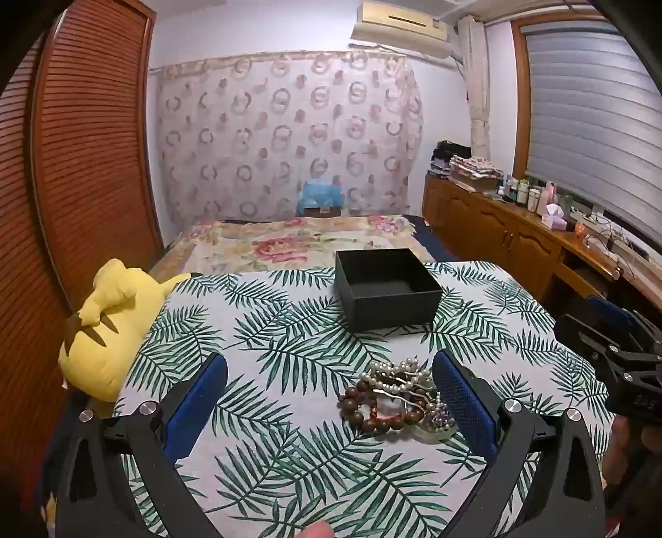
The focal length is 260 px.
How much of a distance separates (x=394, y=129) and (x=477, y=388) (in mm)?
2286

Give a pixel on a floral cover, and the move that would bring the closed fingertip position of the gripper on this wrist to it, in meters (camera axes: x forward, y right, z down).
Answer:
(298, 244), offset (1.116, -0.159, -0.218)

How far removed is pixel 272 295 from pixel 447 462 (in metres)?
0.337

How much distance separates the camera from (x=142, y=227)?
976mm

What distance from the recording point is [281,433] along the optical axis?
8.29 inches

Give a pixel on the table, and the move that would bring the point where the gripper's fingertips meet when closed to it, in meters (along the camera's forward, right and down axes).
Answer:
(257, 315), offset (0.228, -0.107, 0.014)

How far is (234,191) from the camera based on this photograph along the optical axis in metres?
1.958

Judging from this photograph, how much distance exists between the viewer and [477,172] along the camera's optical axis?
4.747 ft

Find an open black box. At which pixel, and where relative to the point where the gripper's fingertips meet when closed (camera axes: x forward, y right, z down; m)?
[387, 288], offset (0.287, 0.095, -0.024)

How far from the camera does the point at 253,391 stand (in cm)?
25.0

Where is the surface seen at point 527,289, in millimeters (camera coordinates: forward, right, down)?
(1139, 1123, 45)

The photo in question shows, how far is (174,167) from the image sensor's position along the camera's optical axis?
173.2cm

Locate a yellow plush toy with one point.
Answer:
(104, 331)

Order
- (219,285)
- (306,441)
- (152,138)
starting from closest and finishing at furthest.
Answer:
1. (306,441)
2. (219,285)
3. (152,138)

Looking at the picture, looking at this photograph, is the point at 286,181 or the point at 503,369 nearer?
the point at 503,369

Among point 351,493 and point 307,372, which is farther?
point 307,372

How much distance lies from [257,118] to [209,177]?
0.629 metres

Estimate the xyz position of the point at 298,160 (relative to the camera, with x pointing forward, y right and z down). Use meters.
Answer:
(1.938, -0.271, -1.006)

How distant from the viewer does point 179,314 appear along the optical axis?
0.349m

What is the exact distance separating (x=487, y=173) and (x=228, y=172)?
2.025 meters

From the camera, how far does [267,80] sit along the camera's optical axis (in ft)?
4.985
